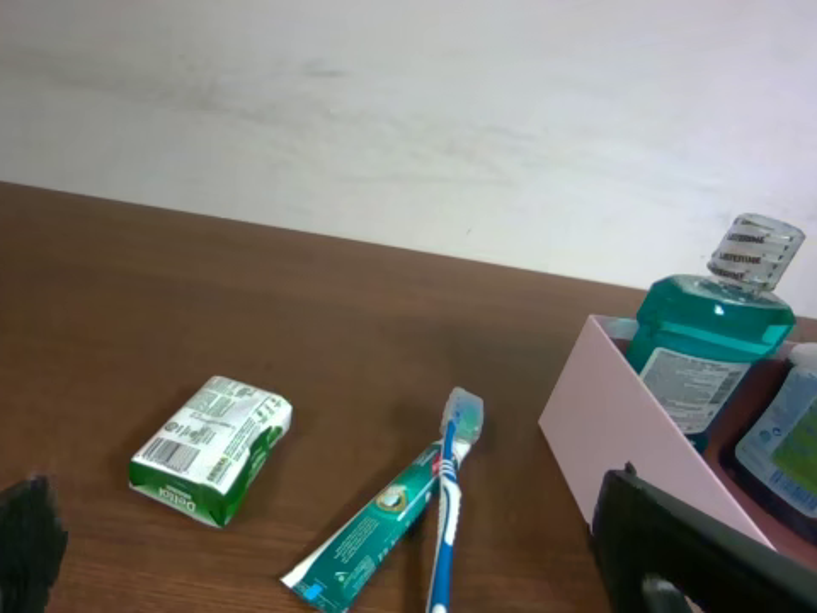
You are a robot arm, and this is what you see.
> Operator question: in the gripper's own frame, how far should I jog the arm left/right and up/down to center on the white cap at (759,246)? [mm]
Right: 221 mm / down: 23 mm
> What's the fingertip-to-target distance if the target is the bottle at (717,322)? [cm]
30.1 cm
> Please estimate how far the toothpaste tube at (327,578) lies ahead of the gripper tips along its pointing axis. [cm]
10.5 cm
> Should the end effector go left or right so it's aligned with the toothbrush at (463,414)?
Right
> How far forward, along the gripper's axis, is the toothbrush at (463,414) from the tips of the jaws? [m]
0.208 m
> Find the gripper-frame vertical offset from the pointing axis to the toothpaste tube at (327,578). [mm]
Down: 154 mm
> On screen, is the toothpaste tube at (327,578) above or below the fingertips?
Below
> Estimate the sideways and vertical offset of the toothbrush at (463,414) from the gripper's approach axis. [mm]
Right: 82 mm / down: 138 mm
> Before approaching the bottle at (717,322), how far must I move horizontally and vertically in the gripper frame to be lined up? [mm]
Right: 215 mm / down: 69 mm
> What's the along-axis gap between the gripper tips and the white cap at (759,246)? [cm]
19.6 cm
